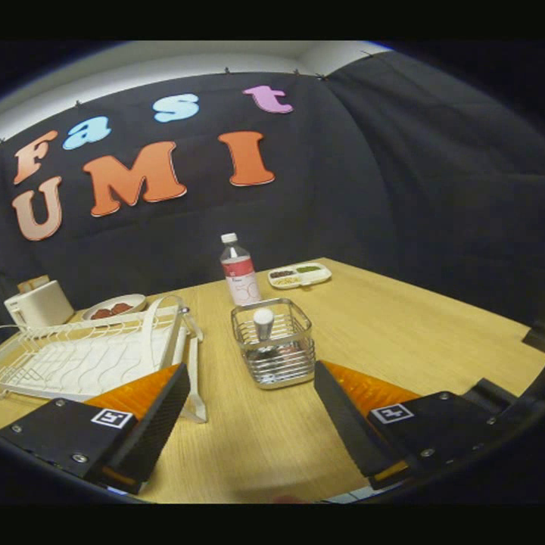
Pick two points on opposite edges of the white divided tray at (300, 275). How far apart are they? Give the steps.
Real span ≈ 15.6 cm
Edges: (268, 280), (330, 271)
Apparent span = √((330 − 268)² + (280 − 271)²) = 63 px
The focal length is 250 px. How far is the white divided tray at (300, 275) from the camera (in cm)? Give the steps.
Depth = focal length × real span / apparent span = 250 × 15.6 / 63 = 61.9 cm
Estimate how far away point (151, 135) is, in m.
0.659
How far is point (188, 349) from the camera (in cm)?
36.7
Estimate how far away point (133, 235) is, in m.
0.745
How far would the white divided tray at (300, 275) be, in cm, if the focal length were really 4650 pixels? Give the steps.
Depth = focal length × real span / apparent span = 4650 × 15.6 / 63 = 1151.4 cm
